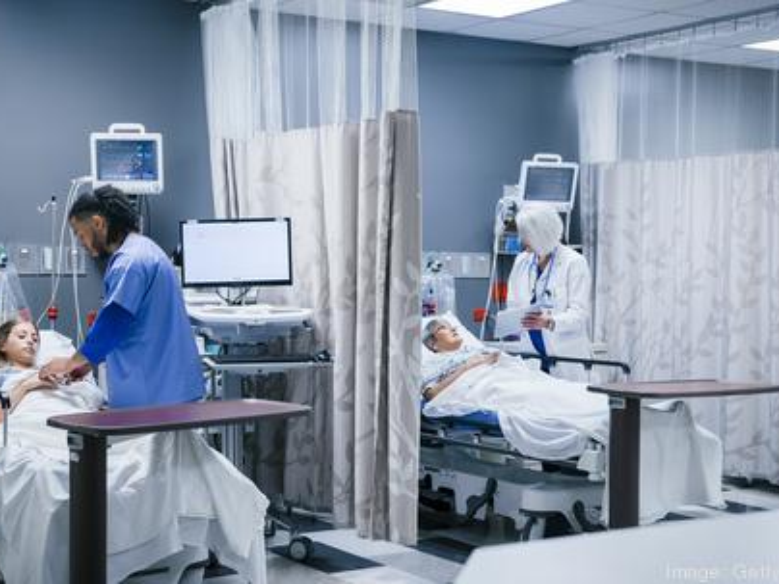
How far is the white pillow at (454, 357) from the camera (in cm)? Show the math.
Edges: (424, 318), (424, 392)
True size ~ 33.0 cm
Apparent size = 392 - 318 = 74 px
Focal length ~ 1140 px
Distance from the camera = focal length * true size / apparent size = 1140 * 33.0 / 74 = 508.4 cm
